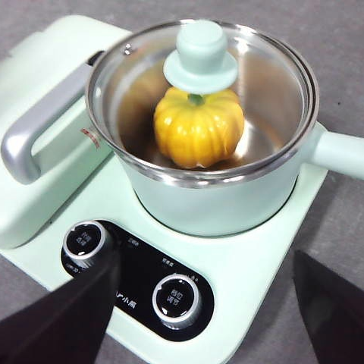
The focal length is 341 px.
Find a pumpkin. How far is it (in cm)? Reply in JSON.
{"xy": [198, 132], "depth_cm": 27.8}
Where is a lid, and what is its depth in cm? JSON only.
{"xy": [200, 53], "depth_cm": 20.6}
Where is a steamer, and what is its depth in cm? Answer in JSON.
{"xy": [206, 200], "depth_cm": 22.5}
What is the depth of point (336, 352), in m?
0.089
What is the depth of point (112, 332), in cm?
24.3
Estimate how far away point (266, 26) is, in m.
0.513
